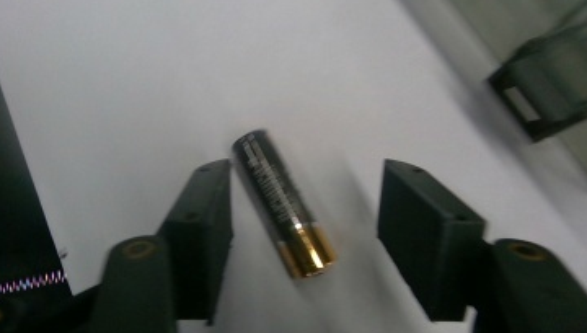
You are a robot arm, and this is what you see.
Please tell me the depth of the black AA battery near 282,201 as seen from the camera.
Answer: 11.1 cm
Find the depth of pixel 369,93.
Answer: 13.3 cm
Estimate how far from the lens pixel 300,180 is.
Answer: 12.6 cm
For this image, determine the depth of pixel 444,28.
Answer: 13.7 cm
